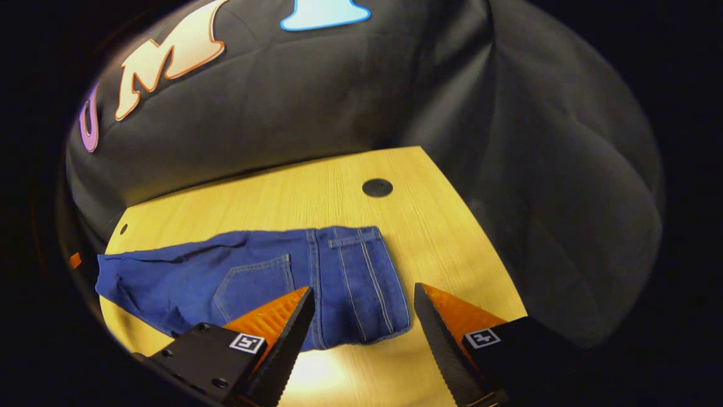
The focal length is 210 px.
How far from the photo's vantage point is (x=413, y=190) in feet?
1.204

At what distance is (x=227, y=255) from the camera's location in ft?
0.806

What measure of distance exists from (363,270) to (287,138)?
341 millimetres

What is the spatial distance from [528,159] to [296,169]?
56.5cm

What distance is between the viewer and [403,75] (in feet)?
1.114

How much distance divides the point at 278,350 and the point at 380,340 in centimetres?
15.3

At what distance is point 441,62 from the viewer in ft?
1.042

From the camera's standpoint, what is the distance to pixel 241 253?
9.84 inches

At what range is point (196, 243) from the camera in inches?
10.33

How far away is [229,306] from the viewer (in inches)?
7.31

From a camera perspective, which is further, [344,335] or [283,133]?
[283,133]

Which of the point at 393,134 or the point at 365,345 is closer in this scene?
the point at 365,345

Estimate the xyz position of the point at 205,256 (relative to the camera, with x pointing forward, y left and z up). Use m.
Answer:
(0.240, 0.246, -0.094)

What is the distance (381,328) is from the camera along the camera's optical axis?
178 millimetres

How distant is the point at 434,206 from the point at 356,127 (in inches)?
9.92

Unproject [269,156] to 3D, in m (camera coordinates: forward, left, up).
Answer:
(0.423, 0.210, 0.122)

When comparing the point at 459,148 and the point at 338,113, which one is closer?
the point at 338,113
